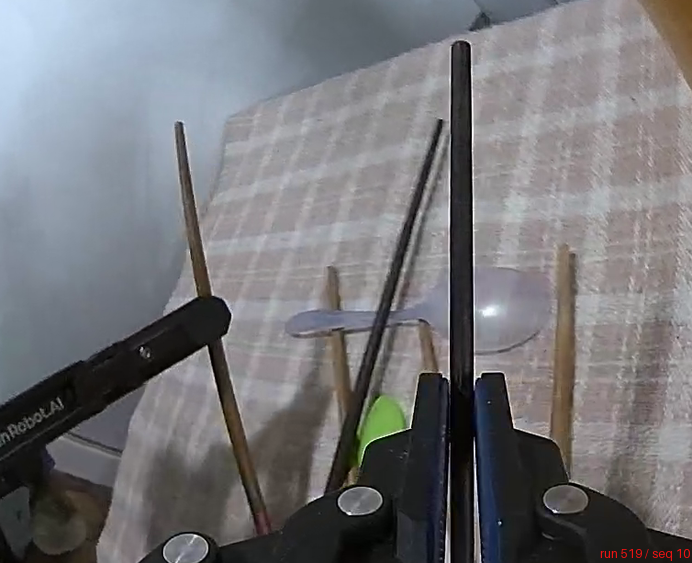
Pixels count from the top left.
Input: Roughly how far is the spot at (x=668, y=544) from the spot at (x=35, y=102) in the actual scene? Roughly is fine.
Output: approx. 0.48 m
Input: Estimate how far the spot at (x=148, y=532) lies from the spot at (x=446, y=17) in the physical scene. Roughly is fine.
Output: approx. 0.55 m
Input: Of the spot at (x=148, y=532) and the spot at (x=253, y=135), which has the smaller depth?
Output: the spot at (x=148, y=532)
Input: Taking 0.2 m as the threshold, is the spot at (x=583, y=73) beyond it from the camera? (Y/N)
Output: Y
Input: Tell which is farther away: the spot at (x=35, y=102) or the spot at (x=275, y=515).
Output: the spot at (x=35, y=102)
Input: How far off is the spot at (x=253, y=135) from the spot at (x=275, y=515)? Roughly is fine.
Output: approx. 0.31 m
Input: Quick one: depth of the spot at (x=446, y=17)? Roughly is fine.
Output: approx. 0.55 m
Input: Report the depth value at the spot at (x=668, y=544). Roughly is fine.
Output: approx. 0.06 m
